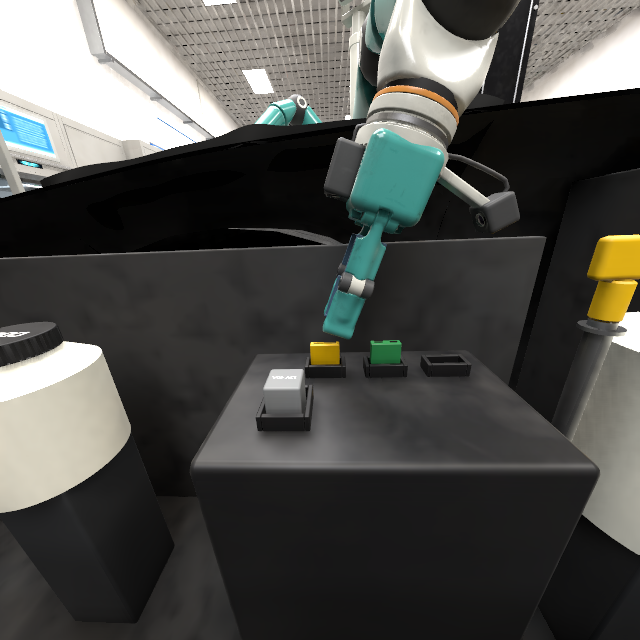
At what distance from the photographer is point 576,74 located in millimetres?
6017

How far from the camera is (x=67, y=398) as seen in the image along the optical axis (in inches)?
8.81

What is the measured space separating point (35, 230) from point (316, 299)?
0.57m

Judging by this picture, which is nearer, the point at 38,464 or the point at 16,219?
the point at 38,464

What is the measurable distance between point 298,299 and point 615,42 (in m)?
9.79

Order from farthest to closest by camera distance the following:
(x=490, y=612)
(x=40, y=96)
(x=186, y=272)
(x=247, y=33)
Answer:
(x=247, y=33) > (x=40, y=96) > (x=186, y=272) > (x=490, y=612)

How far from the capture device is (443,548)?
17.7 cm

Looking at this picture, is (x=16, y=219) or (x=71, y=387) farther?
(x=16, y=219)

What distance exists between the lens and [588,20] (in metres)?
5.01

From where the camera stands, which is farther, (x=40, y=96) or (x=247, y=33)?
(x=247, y=33)

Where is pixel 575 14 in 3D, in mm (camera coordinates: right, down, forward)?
(5080, -6074, 4922)

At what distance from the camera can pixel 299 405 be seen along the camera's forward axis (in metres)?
0.18

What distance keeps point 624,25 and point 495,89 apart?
8.25 metres

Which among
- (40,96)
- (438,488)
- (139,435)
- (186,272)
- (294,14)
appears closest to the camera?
(438,488)

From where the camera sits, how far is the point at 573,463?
0.15 m

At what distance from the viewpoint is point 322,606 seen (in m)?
0.21

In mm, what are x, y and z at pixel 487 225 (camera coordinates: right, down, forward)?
(134, -76, 199)

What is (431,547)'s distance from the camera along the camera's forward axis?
0.582 feet

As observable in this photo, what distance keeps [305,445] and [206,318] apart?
240mm

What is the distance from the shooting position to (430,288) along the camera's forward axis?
0.31m

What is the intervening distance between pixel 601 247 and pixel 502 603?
0.923ft

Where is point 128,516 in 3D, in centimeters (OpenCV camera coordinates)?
(-23.5, 24.1, 30.4)

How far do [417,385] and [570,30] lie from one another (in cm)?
969.2
